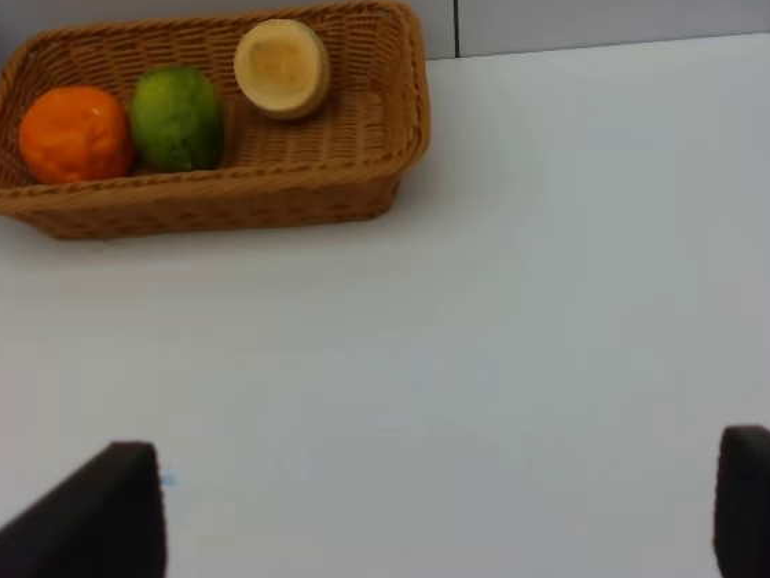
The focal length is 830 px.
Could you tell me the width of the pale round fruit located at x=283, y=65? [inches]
approx. 2.6 in
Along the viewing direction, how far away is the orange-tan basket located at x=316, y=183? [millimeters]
approx. 484 mm
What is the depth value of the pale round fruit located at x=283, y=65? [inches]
approx. 22.4 in
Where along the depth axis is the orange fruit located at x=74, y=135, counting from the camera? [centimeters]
approx. 51.9 cm
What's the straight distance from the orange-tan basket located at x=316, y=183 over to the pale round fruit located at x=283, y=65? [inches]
approx. 5.0 in
